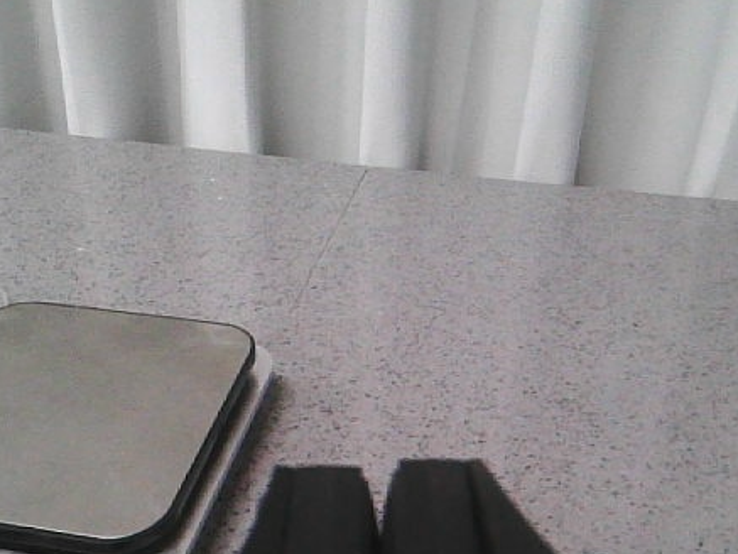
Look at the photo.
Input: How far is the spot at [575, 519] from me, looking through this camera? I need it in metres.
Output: 0.353 m
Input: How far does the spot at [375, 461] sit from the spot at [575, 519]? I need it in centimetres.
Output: 9.0 cm
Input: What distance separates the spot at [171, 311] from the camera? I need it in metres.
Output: 0.489 m
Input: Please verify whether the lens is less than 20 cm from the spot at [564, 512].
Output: no
